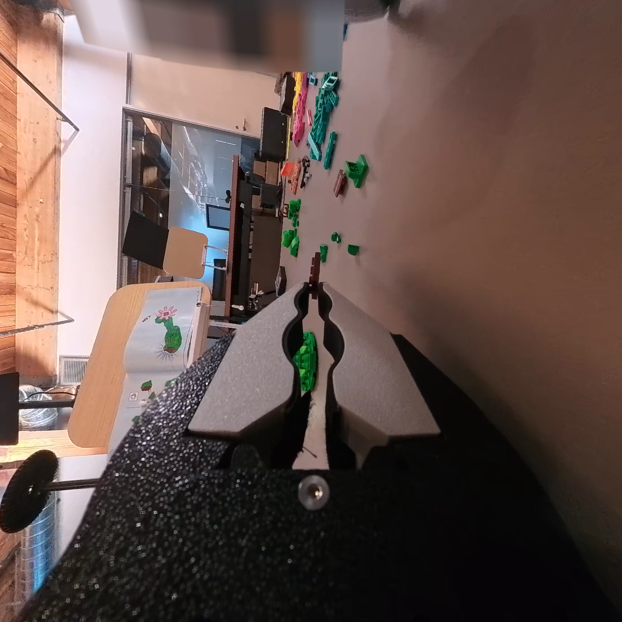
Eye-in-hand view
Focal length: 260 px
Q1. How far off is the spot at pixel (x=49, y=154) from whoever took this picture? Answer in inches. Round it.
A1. roughly 124 inches

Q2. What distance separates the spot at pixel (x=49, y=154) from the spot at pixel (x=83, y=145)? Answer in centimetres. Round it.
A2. roughly 38 centimetres

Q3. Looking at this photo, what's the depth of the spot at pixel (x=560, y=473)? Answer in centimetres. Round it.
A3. roughly 6 centimetres

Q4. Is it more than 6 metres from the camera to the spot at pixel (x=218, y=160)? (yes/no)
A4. no

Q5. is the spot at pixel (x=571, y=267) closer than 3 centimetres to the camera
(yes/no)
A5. no

